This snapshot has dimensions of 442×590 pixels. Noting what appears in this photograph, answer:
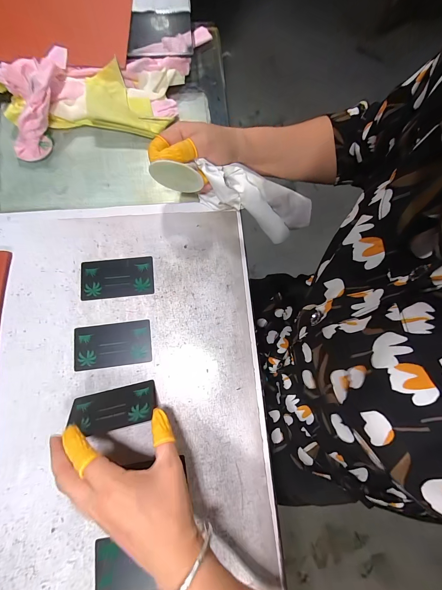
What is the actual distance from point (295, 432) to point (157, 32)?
64.6 centimetres

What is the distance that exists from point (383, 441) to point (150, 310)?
24.8 centimetres

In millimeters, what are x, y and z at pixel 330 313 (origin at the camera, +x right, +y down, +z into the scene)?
(86, 14, 202)

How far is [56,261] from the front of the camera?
12.75 inches

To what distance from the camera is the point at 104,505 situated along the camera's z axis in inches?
7.77

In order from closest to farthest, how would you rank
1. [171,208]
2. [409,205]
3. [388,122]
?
[409,205] → [388,122] → [171,208]

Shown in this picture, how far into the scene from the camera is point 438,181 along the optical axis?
0.157 metres

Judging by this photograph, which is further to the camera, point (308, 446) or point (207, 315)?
point (308, 446)

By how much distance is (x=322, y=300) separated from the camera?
0.702 feet

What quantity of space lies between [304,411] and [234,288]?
0.182m

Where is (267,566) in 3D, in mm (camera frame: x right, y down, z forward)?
(45, 263, 247)

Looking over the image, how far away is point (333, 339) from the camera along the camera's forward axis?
19.3 centimetres

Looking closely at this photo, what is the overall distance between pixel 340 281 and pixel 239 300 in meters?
0.132

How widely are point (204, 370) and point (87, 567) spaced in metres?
0.211

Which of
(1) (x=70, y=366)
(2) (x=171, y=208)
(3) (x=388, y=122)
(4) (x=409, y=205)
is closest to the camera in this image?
(4) (x=409, y=205)

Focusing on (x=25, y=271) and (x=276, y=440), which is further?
(x=276, y=440)

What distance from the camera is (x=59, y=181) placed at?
356 millimetres

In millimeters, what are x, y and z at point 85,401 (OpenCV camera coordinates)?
(-145, 114, 277)

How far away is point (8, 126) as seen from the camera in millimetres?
369

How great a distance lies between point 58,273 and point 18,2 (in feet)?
1.610

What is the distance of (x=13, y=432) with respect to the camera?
0.274m

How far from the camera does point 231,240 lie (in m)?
0.335

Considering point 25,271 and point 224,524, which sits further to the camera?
point 25,271
